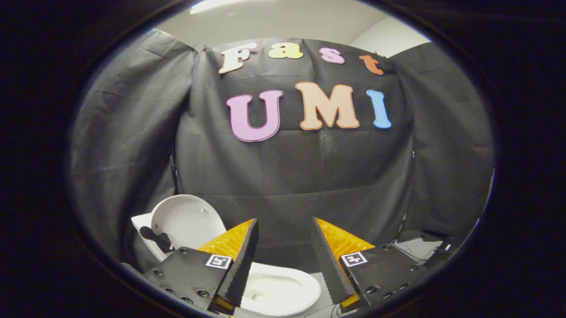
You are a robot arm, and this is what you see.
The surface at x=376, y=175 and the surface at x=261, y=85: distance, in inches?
35.2 in.
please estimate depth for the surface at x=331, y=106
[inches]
26.7 in.
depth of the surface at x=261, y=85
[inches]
26.5 in.
